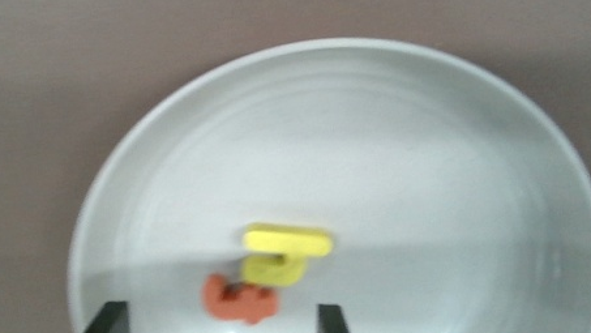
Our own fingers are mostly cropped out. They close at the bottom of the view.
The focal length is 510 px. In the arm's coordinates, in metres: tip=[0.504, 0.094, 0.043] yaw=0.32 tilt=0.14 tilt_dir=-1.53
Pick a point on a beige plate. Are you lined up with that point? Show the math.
Beige plate: pixel (427, 184)
Going straight down, the gripper lands at: (235, 266)
Gap right in the image: about 0.075 m
Gap up in the image: about 0.035 m
Image right, in the arm's axes = (cos(yaw), sin(yaw)) = (cos(0.32), sin(0.32)) = (0.949, 0.315)
Image up, in the arm's axes = (-sin(yaw), cos(yaw)) = (-0.315, 0.949)
Move = gap right * image right + gap up * image up = 0.075 * (0.949, 0.315) + 0.035 * (-0.315, 0.949) = (0.060, 0.057) m
Target = tip + move = (0.504, 0.094) + (0.060, 0.057) = (0.564, 0.151) m
Length of the move = sqrt(0.060^2 + 0.057^2) = 0.083 m
Lined up (within 0.02 m)? 0.083 >= 0.02, so no
